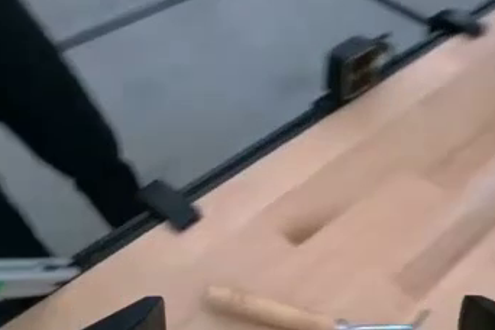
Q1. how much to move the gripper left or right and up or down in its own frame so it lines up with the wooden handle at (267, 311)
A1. The in-plane displacement from the gripper axis to the wooden handle at (267, 311) amounts to 0.4 inches to the left and 4.2 inches down.

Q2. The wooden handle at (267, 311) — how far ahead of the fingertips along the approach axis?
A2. Projected onto the approach axis, the distance from the fingertips to the wooden handle at (267, 311) comes to 7.4 inches.

